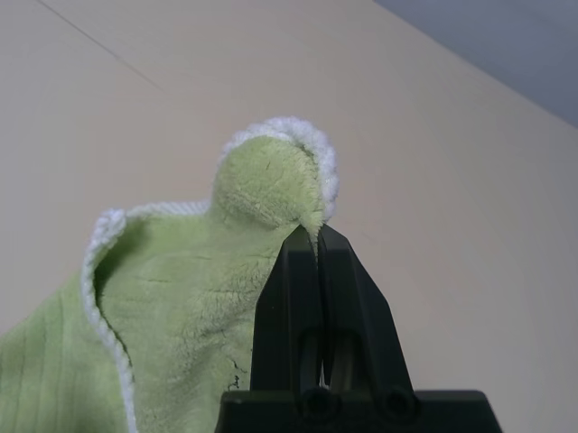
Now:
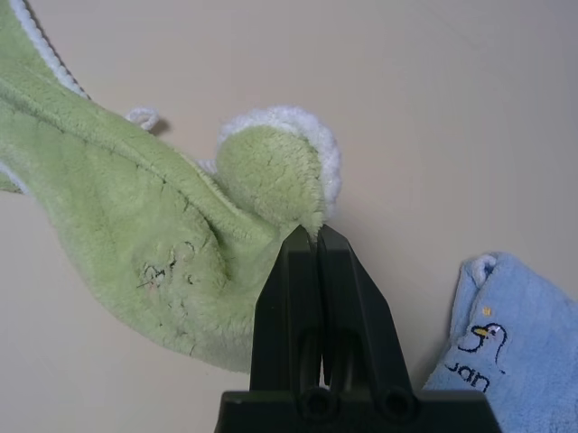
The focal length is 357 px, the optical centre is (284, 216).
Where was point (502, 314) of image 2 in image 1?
out of view
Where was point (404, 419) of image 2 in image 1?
on the gripper
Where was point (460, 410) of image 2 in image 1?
on the gripper
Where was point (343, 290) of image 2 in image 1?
on the gripper
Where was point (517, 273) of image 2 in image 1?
out of view
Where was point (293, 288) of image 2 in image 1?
on the gripper
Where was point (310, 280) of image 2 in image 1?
on the gripper
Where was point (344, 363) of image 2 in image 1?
on the gripper
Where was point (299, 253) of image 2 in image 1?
on the gripper
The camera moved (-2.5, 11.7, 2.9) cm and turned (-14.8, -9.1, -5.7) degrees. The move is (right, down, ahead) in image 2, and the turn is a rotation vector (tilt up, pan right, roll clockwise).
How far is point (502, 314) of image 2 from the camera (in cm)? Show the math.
Match in image 1: out of view, so can't triangulate
Depth by eye ≈ 22.5 cm
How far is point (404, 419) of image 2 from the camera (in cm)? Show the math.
Match in image 1: it moves with the camera, so can't triangulate
Depth by eye ≈ 6.2 cm
